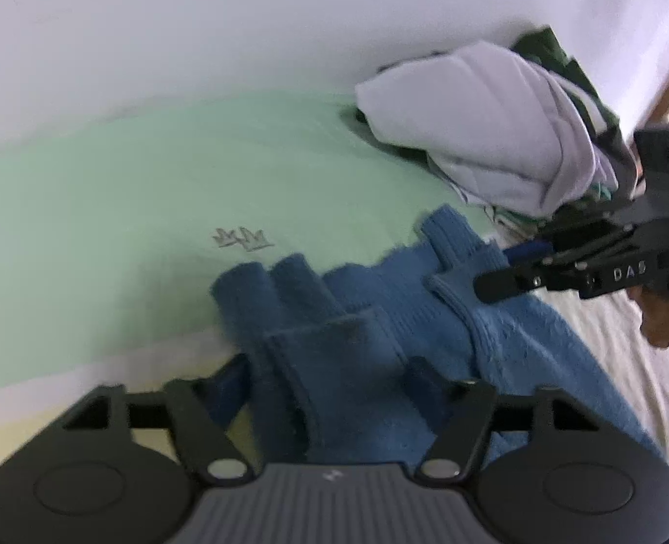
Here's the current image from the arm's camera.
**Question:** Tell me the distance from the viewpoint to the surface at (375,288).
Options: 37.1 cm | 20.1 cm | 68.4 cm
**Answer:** 20.1 cm

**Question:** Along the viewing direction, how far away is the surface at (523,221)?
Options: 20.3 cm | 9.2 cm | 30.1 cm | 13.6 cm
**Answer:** 30.1 cm

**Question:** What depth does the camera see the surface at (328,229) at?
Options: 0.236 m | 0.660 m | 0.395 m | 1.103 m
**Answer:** 0.236 m

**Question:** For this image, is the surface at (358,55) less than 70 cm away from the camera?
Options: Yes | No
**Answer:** Yes

